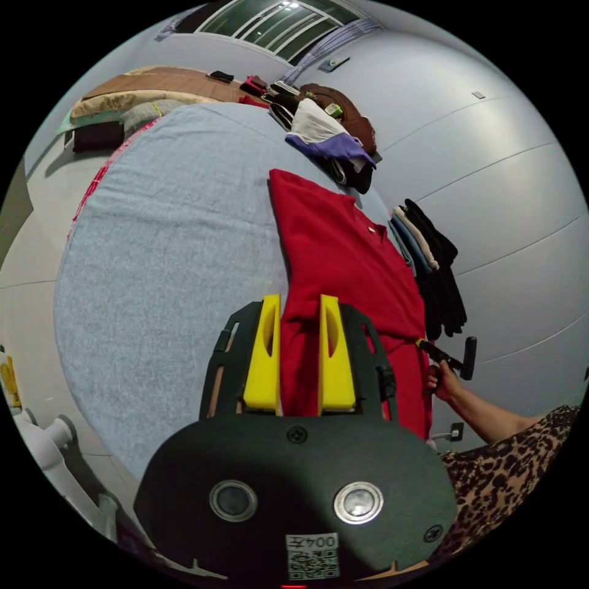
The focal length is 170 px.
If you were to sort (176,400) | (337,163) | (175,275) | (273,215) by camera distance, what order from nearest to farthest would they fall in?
(176,400)
(175,275)
(273,215)
(337,163)

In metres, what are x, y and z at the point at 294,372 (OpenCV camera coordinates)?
(-0.003, 0.075, 0.173)

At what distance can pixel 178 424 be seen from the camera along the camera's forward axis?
0.313ft

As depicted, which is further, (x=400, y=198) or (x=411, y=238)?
(x=400, y=198)

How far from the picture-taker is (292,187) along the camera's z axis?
24.7 cm

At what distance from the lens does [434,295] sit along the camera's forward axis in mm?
668

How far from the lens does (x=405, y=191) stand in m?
1.02

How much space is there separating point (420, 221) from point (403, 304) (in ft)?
1.85

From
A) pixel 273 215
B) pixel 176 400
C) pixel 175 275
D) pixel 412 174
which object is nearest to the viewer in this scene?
pixel 176 400

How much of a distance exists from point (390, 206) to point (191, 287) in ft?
4.89

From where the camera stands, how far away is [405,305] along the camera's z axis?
1.391 feet

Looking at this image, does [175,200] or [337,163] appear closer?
[175,200]

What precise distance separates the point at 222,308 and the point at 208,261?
4.9 cm

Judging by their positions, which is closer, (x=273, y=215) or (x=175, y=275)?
(x=175, y=275)

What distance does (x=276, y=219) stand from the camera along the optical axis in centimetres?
23.5

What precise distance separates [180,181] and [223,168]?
7.7 centimetres

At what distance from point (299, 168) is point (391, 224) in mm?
647

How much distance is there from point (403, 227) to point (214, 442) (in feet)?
3.19

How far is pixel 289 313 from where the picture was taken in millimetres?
195

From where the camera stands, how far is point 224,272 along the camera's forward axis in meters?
0.16

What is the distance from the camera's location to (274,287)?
0.20m

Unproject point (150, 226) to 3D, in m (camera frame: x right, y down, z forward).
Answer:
(-0.141, -0.071, 0.120)

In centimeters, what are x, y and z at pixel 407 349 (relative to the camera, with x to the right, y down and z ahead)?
(29.1, 12.9, 39.6)
